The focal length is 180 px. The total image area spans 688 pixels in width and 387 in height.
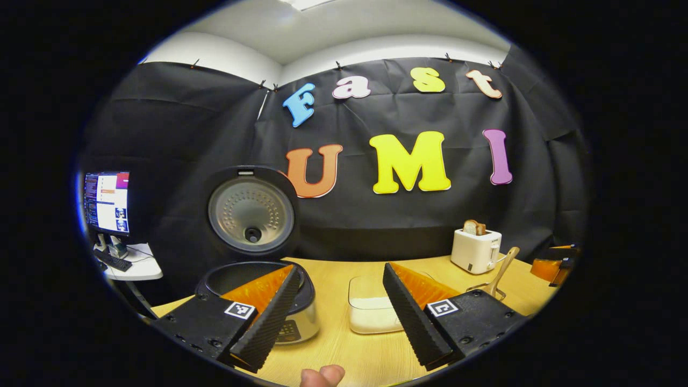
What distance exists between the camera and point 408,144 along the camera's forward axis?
2.094 ft

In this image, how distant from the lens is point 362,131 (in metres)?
0.73

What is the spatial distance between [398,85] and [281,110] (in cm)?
71.8

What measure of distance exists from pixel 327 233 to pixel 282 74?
6.548 feet

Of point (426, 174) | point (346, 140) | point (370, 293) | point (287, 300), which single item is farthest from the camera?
point (346, 140)

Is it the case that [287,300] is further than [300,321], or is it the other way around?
[300,321]

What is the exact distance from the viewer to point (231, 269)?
27.0 cm

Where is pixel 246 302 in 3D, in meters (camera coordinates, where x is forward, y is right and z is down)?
(0.072, -0.058, 0.074)

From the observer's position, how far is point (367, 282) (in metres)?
0.46

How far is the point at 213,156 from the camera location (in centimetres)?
72.5

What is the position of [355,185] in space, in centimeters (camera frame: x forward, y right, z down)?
(73.2, 5.7, -4.8)

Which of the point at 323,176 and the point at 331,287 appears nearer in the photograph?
the point at 331,287

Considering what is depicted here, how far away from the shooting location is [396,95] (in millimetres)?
664

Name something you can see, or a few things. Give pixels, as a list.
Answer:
- clear rice box [371,309]

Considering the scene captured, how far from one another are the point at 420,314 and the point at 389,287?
59 millimetres

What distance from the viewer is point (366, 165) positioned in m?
0.72

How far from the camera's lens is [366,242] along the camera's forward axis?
69.3 cm

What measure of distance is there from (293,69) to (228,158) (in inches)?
58.28
